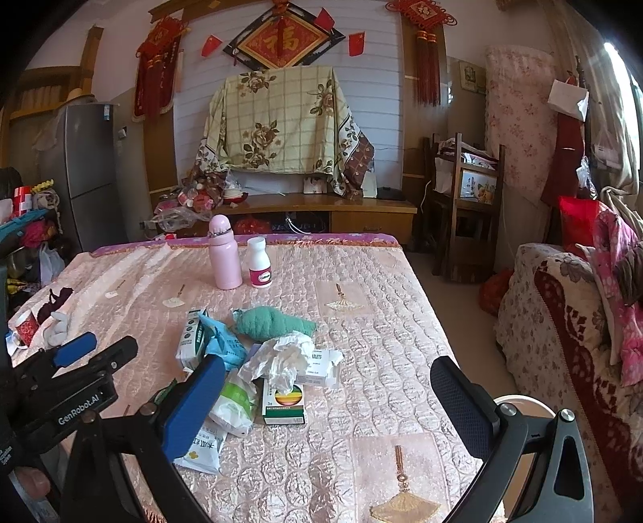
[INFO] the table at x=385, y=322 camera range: 17.3 in
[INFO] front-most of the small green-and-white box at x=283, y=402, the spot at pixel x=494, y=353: the small green-and-white box at x=283, y=402
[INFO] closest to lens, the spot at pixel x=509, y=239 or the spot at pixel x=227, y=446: the spot at pixel x=227, y=446
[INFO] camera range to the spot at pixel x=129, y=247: 32.7 in
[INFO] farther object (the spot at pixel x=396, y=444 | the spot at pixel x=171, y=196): the spot at pixel x=171, y=196
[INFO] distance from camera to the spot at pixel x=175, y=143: 56.7 in
